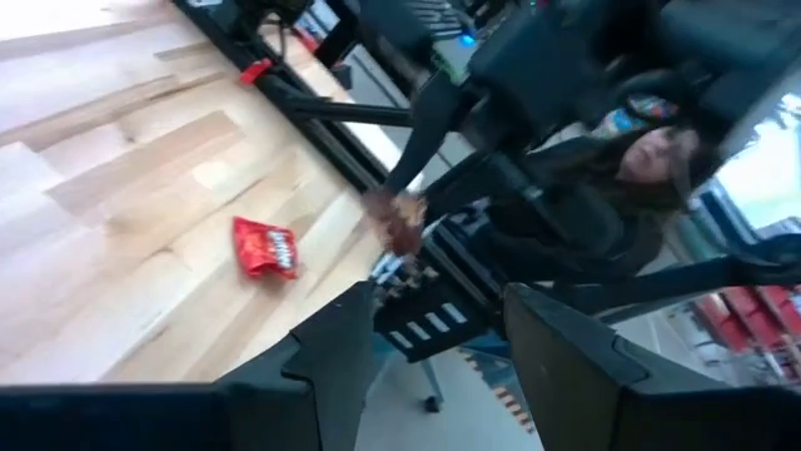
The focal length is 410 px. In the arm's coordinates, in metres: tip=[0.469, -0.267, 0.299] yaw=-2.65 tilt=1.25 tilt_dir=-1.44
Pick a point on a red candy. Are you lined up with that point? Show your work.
Red candy: pixel (267, 246)
Going straight down, the gripper lands: below the image
Gap right in the image: about 0.063 m
Gap up in the image: about 0.217 m
Image right, in the arm's axes = (cos(yaw), sin(yaw)) = (cos(-2.65), sin(-2.65)) = (-0.882, -0.472)
Image up, in the arm's axes = (-sin(yaw), cos(yaw)) = (0.472, -0.882)
Move = gap right * image right + gap up * image up = 0.063 * (-0.882, -0.472) + 0.217 * (0.472, -0.882) = (0.047, -0.221) m
Goal = tip + move = (0.469, -0.267) + (0.047, -0.221) = (0.516, -0.488) m
Distance to move = sqrt(0.047^2 + (-0.221)^2) = 0.226 m
Lined up (within 0.02 m)? 0.226 >= 0.02, so no
